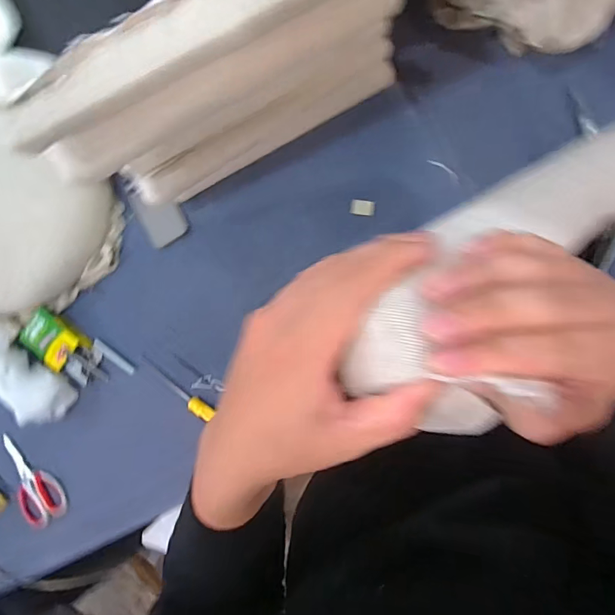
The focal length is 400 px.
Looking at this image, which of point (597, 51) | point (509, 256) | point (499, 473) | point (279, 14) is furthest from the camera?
point (597, 51)

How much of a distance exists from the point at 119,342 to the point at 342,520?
24.76 inches

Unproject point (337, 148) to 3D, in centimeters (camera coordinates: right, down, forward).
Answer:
(5.3, -27.9, 70.4)

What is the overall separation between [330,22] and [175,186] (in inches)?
13.42

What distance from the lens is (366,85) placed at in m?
0.65

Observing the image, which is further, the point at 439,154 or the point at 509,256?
the point at 439,154

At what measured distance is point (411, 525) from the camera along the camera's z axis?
33.6 cm

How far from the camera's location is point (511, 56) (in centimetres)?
67.0

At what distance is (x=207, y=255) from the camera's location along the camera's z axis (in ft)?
2.63

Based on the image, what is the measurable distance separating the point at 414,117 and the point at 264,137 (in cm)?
25.6

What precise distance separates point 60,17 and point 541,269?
49.3cm

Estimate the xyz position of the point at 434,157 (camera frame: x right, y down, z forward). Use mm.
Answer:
(224, -262, 701)

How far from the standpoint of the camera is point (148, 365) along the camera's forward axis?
82.7 cm

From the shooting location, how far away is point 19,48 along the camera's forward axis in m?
0.38

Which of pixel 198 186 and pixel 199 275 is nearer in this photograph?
pixel 198 186

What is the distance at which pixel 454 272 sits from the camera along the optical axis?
0.18 metres

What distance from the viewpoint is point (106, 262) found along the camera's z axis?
786mm

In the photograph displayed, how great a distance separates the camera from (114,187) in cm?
77.0

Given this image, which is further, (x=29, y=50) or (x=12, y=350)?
(x=12, y=350)

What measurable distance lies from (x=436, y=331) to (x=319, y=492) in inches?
9.21

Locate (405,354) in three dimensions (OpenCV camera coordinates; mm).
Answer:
(44, 21, 182)

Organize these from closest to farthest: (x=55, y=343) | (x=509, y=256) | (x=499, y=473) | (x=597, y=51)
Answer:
(x=509, y=256)
(x=499, y=473)
(x=597, y=51)
(x=55, y=343)

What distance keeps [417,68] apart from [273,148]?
28.9cm
